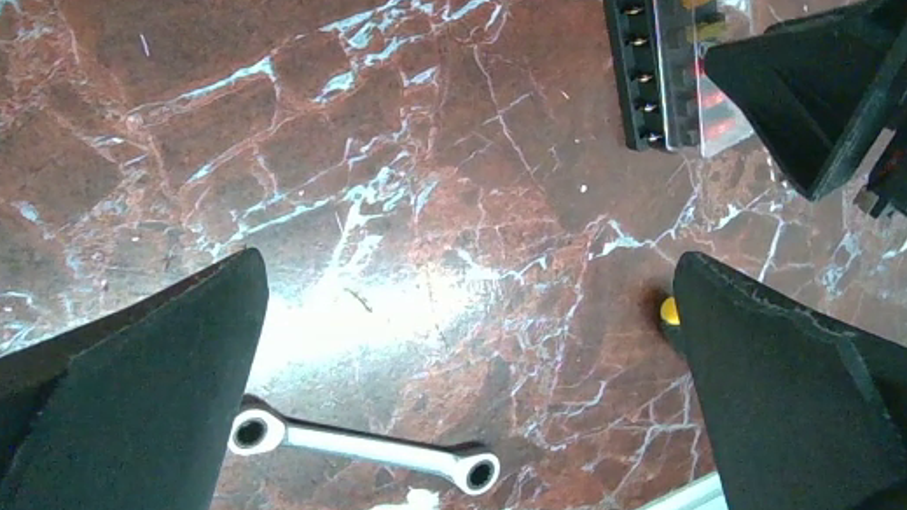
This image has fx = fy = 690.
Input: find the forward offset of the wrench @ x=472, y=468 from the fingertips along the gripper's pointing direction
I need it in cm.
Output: 1.7
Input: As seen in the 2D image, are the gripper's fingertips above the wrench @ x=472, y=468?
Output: yes
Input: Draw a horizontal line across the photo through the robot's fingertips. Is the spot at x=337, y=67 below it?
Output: no
